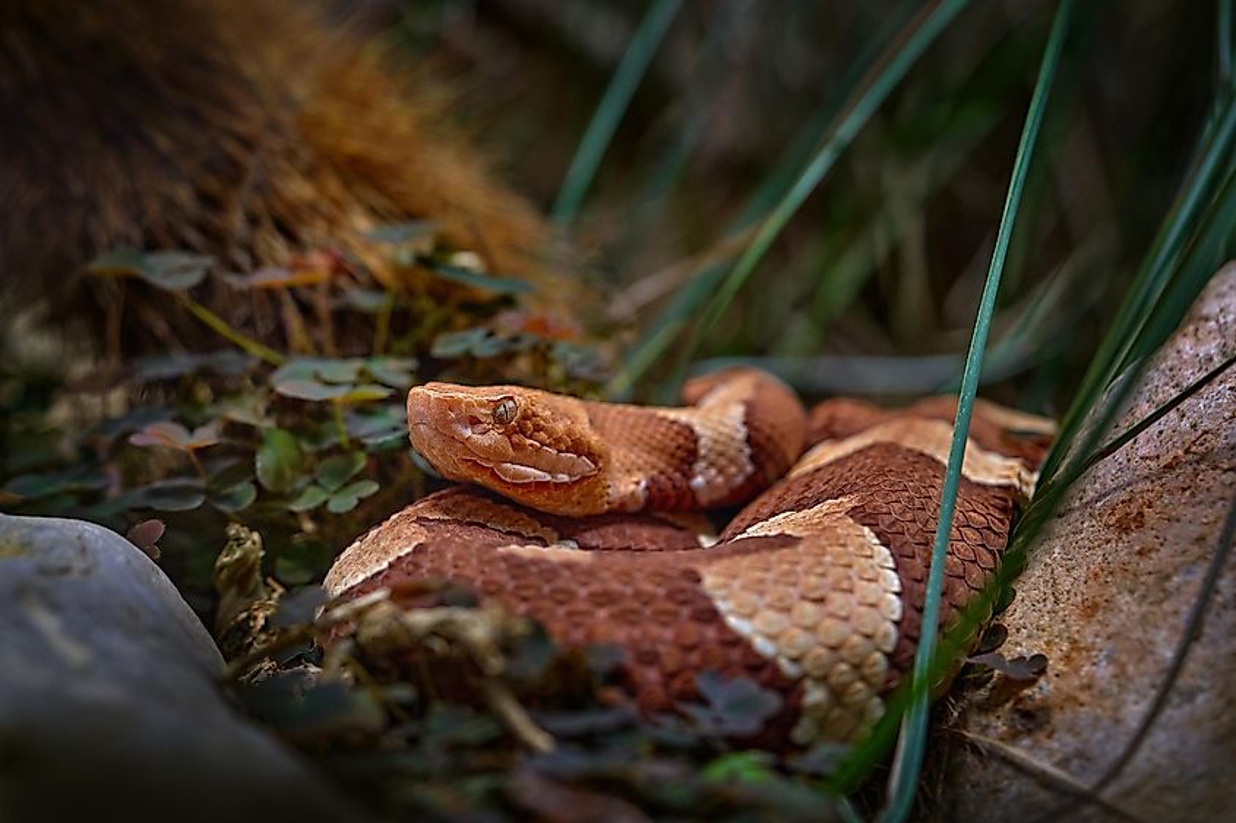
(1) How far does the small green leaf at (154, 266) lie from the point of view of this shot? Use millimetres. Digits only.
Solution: 302
